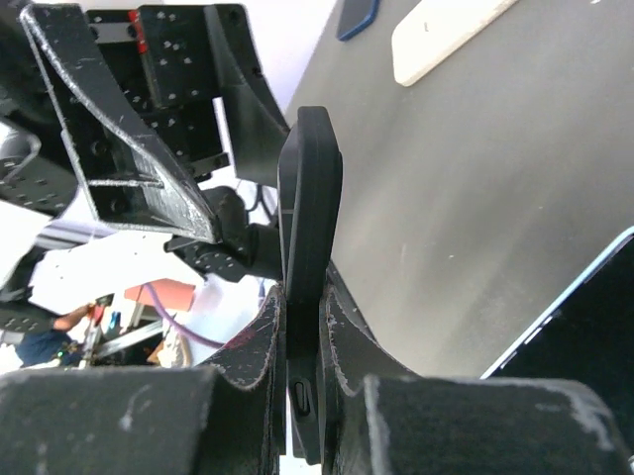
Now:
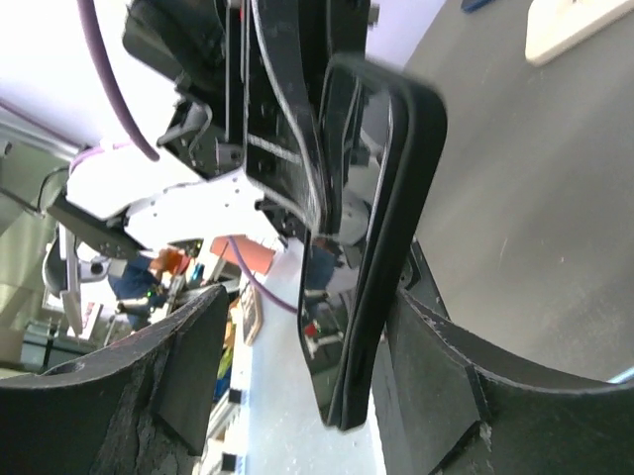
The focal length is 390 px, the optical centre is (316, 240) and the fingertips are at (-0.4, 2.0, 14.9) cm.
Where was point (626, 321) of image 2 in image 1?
[506, 302]
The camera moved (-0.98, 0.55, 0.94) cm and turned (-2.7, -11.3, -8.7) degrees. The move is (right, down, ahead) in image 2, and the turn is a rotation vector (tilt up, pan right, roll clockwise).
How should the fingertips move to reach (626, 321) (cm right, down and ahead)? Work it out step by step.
In image 1: (506, 302)
Lens distortion: small, but the parallax is too slight for a reliable depth
Depth by eye ≈ 21.1 cm
Right of the camera ≈ 17.0 cm
Down from the camera ≈ 4.4 cm
From the fingertips = (right, down, depth) - fingertips = (17.0, 4.4, 21.1) - (-0.4, 2.0, 14.9) = (17.4, 2.4, 6.2) cm
Is that point where the fingertips would close? no
